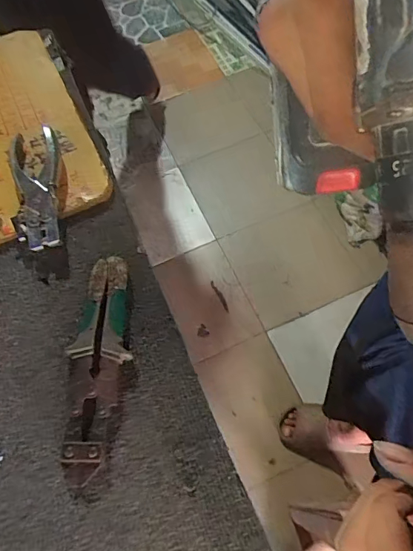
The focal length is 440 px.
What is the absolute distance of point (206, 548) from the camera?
35.1 cm

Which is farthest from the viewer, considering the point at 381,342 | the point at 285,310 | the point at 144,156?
the point at 144,156

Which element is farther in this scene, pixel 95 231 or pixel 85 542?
pixel 95 231

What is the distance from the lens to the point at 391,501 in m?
0.211

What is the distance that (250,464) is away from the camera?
1.325 m

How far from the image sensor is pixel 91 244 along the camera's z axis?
1.594ft

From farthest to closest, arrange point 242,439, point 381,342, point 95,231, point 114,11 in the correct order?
point 114,11 > point 242,439 > point 95,231 > point 381,342

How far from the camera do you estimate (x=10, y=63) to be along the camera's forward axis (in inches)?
23.23

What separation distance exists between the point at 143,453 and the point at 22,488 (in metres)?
0.104

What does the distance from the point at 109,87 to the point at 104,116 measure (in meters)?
0.188

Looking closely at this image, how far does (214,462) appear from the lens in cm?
38.0

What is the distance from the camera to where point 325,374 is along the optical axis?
140.1 cm

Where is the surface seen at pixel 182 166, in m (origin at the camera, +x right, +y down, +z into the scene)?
(-0.099, -0.454, 1.850)

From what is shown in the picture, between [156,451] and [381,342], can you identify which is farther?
[381,342]

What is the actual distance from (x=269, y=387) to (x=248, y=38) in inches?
65.33

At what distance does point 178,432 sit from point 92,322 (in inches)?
5.12

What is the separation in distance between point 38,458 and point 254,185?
165.9 cm

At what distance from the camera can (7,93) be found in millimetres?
572

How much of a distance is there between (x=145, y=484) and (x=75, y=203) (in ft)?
0.982

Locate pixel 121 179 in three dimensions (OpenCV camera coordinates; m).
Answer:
(-0.338, -0.379, 1.761)

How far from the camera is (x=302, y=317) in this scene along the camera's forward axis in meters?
1.496

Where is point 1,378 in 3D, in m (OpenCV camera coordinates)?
(-0.192, 0.096, 0.418)

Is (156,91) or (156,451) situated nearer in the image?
(156,451)
